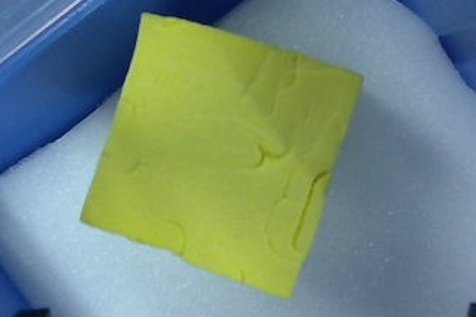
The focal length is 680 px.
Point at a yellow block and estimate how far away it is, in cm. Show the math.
Pixel: (225, 151)
Edge pixels: (187, 261), (255, 41)
Size in the image = sqrt((255 - 187)^2 + (261 - 41)^2) = 230 px
Physical size: about 6.0 cm
Distance from the camera = focal length * physical size / size in the image = 680 * 6.0 / 230 = 17.7 cm
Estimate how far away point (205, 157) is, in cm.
17.6
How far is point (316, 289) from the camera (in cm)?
23.3
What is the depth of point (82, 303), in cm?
24.0
